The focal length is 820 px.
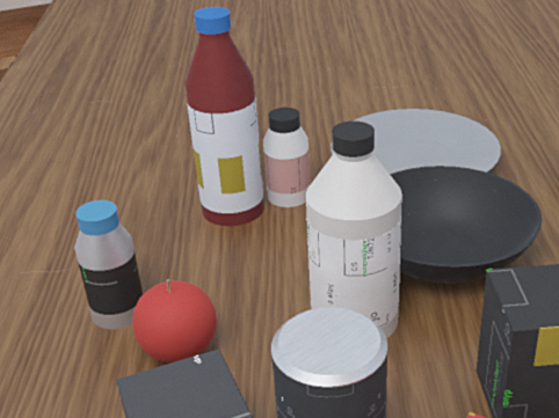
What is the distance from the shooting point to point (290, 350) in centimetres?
45.5

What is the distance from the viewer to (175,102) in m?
1.037

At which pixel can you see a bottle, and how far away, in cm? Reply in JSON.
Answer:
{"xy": [287, 159], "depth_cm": 78.6}

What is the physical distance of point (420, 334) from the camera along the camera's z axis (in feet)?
2.106

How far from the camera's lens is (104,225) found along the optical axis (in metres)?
0.628

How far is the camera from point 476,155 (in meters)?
0.860

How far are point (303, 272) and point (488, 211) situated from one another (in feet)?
0.600

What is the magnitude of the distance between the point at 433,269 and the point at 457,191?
14.7 cm

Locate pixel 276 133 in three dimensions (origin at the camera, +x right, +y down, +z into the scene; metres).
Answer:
(-0.002, -0.071, 0.782)

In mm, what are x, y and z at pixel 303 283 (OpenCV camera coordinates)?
(21, 64, 708)

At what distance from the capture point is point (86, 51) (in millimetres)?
1198

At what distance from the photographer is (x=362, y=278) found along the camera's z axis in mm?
598

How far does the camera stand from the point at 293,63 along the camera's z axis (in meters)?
1.126
